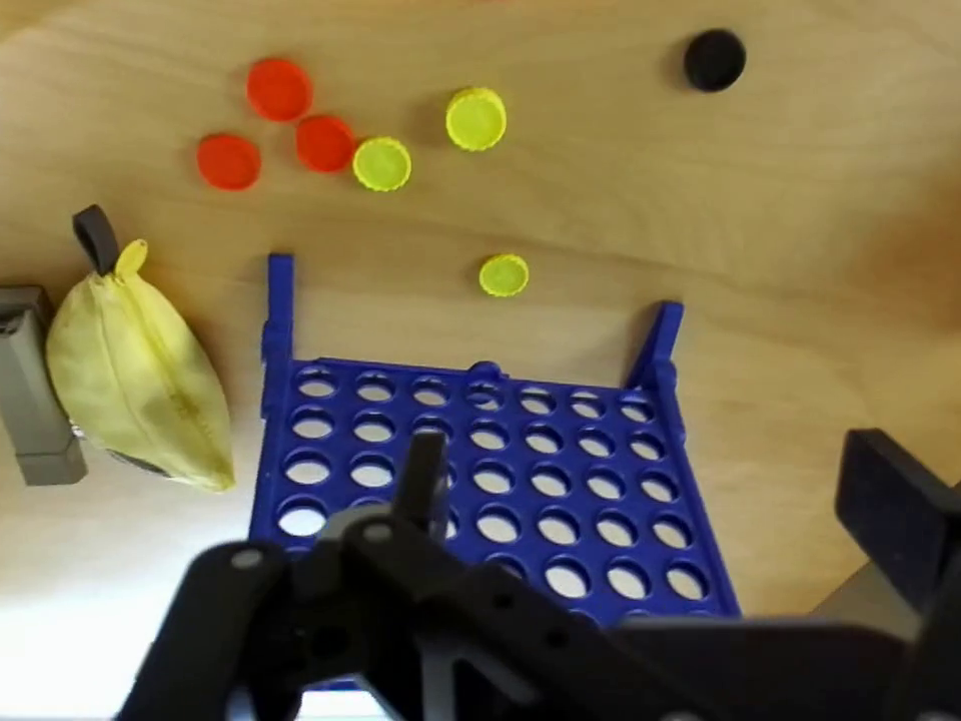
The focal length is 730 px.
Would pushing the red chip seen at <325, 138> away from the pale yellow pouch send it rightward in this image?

Yes.

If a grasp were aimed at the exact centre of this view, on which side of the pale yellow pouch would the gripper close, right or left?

Right.

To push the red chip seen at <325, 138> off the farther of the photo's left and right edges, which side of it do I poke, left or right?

Left.

